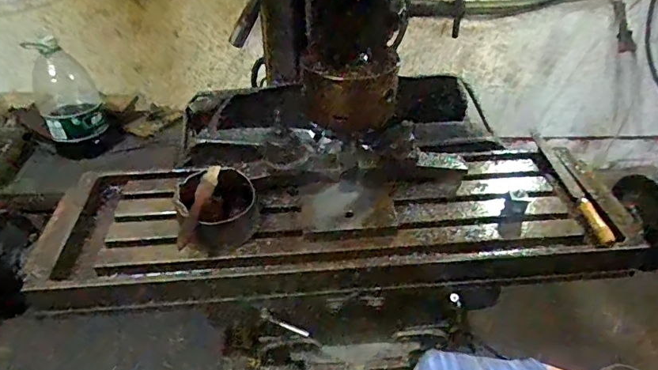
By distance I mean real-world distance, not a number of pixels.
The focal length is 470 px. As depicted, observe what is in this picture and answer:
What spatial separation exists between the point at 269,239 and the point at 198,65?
4.418ft

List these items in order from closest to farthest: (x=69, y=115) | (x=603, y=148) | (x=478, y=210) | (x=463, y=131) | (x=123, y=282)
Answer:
(x=123, y=282)
(x=478, y=210)
(x=463, y=131)
(x=69, y=115)
(x=603, y=148)

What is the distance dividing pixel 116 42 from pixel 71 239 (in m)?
1.289

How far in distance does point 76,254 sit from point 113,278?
7.8 cm

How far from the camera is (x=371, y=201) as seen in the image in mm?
652

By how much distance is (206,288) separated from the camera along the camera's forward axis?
594 mm

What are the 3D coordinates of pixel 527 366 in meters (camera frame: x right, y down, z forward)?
(0.151, 0.138, 0.352)

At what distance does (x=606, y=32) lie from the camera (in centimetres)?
164.8

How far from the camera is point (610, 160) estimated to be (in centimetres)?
226.8

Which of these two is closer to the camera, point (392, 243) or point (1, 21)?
point (392, 243)

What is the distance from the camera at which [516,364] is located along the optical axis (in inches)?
14.05

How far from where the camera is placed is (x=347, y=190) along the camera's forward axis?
0.669 m

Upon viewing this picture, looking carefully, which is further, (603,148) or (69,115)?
(603,148)

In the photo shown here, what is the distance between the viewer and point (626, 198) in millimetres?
742

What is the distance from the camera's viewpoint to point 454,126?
2.591ft

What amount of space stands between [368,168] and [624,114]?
1803 millimetres

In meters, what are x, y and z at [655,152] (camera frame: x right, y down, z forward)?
(1.584, -0.154, 2.244)

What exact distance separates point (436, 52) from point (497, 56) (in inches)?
9.78

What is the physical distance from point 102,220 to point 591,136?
2.136 metres

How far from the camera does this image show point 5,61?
174.5 cm

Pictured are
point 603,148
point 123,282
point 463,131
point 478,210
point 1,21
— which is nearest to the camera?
point 123,282

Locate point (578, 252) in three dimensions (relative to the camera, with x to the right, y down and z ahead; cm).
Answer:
(33.1, 9.0, 61.3)

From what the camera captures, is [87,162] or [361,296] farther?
[87,162]
